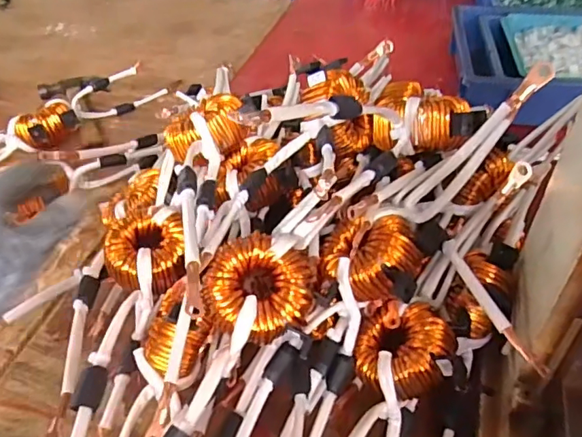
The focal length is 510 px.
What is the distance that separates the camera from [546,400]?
36.2 cm

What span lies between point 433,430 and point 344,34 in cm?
77.8

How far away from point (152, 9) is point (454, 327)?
0.94m

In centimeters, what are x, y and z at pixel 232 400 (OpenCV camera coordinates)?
(-4.8, 15.0, 42.0)

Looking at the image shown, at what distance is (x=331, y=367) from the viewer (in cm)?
40.5

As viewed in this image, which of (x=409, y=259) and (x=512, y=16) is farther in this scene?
(x=512, y=16)

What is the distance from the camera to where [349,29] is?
100.7cm

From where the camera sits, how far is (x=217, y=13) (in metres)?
1.07

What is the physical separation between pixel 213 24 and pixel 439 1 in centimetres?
49.8

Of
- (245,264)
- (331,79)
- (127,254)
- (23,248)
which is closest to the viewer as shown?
(23,248)

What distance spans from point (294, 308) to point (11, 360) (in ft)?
0.93

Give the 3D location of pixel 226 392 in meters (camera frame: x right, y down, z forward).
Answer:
(-0.054, 0.145, 0.425)

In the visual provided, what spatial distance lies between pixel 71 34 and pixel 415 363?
3.073 feet

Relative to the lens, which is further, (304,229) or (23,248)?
(304,229)

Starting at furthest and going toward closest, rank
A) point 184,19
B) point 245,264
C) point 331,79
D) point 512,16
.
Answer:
point 184,19 → point 512,16 → point 331,79 → point 245,264

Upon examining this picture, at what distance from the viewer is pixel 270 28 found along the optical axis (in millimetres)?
1022

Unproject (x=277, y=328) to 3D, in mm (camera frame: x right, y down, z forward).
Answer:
(-10, 78, 360)

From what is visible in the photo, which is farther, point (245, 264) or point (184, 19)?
point (184, 19)

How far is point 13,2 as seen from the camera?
1124 mm

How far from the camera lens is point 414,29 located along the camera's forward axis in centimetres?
102.0

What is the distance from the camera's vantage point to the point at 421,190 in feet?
1.42

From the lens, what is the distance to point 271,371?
1.250 feet

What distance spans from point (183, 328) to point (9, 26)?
95.8cm
